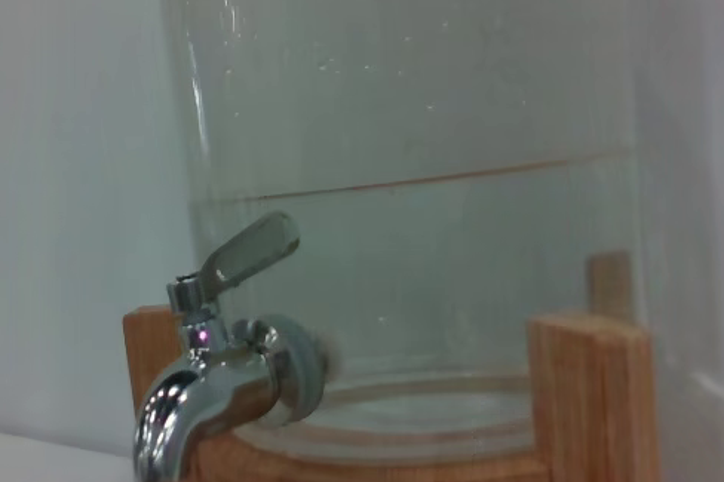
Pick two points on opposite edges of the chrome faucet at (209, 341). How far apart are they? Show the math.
Physical size ≈ 4.5 cm
Opposite edges: (178, 277), (250, 422)
Apparent size = √((250 - 178)² + (422 - 277)²) = 162 px
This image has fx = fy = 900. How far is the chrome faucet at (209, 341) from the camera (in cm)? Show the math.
Depth = focal length · physical size / apparent size = 900 · 4.5 / 162 = 25.0 cm
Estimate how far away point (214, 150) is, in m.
0.275
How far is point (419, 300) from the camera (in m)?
0.258
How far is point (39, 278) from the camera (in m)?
0.665
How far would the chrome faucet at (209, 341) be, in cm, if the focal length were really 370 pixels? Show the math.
Depth = focal length · physical size / apparent size = 370 · 4.5 / 162 = 10.3 cm
